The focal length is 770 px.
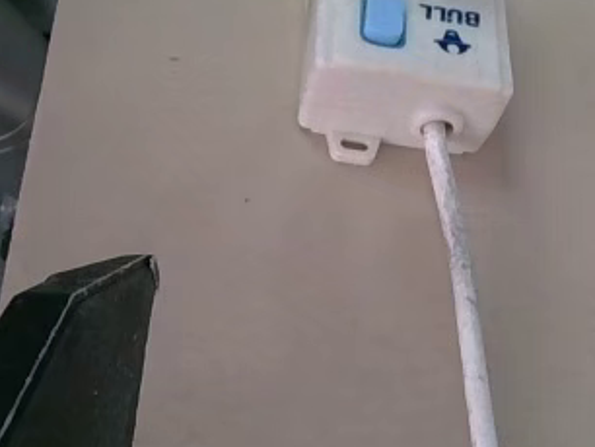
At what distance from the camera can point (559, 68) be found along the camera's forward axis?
10.67 inches

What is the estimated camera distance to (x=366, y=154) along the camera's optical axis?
0.231 m

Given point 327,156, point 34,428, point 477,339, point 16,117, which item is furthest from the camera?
point 16,117

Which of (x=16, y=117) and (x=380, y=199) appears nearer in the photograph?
(x=380, y=199)

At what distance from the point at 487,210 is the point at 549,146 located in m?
0.037

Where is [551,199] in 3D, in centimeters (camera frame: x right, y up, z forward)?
(8.1, 0.8, 24.3)

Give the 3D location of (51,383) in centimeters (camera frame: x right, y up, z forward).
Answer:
(-2.1, -1.4, 6.8)

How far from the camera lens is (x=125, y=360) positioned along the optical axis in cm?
9.1

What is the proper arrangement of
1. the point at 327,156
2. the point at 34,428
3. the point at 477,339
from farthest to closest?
1. the point at 327,156
2. the point at 477,339
3. the point at 34,428

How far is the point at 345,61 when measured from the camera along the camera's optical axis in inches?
7.88

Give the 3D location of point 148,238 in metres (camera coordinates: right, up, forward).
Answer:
(-0.040, -0.004, 0.212)

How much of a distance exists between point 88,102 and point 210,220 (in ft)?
0.172

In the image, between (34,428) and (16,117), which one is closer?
(34,428)

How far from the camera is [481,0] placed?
218mm

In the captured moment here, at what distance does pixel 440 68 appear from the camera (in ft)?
0.668

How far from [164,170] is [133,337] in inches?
5.29

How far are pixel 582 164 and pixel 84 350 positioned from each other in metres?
0.213

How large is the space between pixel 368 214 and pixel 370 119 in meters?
0.031

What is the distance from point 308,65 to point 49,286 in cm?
14.8

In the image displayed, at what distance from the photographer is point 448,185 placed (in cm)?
20.3

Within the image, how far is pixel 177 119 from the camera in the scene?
0.233 metres

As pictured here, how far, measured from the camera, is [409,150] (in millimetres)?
244
